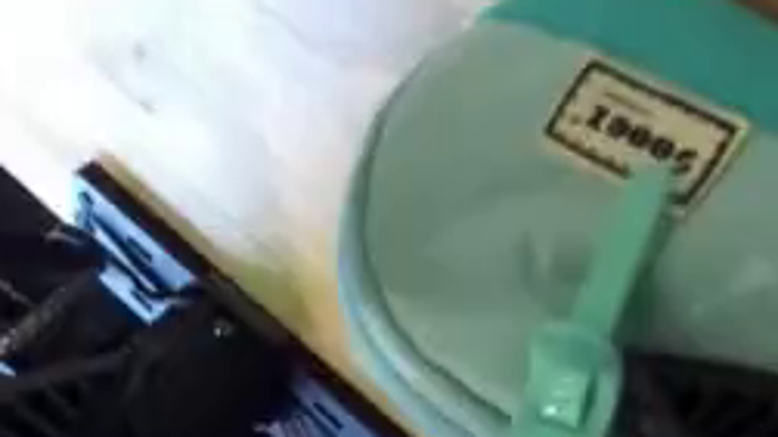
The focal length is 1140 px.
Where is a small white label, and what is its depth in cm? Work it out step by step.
Position in the image: (627, 125)
Endpoints: (569, 96), (723, 169)
Size in the image = sqrt((723 - 569)^2 + (169 - 96)^2) = 170 px
Real size: about 3.2 cm
Distance = focal length * real size / size in the image = 1140 * 3.2 / 170 = 21.5 cm
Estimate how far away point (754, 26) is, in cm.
21.8
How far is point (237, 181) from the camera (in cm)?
41.9
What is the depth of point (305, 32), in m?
0.340
